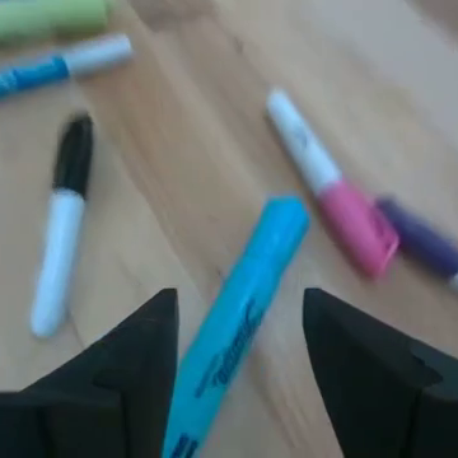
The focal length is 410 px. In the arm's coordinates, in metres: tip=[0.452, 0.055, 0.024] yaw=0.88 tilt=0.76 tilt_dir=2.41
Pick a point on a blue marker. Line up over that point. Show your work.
Blue marker: at (209, 364)
Spot straight below the gripper: (231, 318)
Gap right in the picture ≈ -0.007 m
Gap up in the picture ≈ -0.014 m
Picture right, in the arm's axes = (cos(yaw), sin(yaw)) = (cos(0.88), sin(0.88)) = (0.637, 0.771)
Picture up, in the arm's axes = (-sin(yaw), cos(yaw)) = (-0.771, 0.637)
Move = gap right × picture right + gap up × picture up = -0.007 × (0.637, 0.771) + (-0.014) × (-0.771, 0.637) = (0.006, -0.014) m
Target = tip + move = (0.452, 0.055) + (0.006, -0.014) = (0.458, 0.041) m
Length of the move = √(0.006² + (-0.014)²) = 0.015 m
Lined up before the move (within 0.02 m)? 0.015 < 0.02, so yes
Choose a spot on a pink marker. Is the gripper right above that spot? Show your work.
Pink marker: at (361, 229)
Spot straight below the gripper: (231, 318)
Gap right in the picture ≈ 0.049 m
Gap up in the picture ≈ 0.034 m
Picture right, in the arm's axes = (cos(yaw), sin(yaw)) = (cos(0.88), sin(0.88)) = (0.637, 0.771)
Picture up, in the arm's axes = (-sin(yaw), cos(yaw)) = (-0.771, 0.637)
Move = gap right × picture right + gap up × picture up = 0.049 × (0.637, 0.771) + 0.034 × (-0.771, 0.637) = (0.005, 0.059) m
Target = tip + move = (0.452, 0.055) + (0.005, 0.059) = (0.457, 0.114) m
Length of the move = √(0.005² + 0.059²) = 0.059 m
Lined up (within 0.02 m)? 0.059 ≥ 0.02, so no
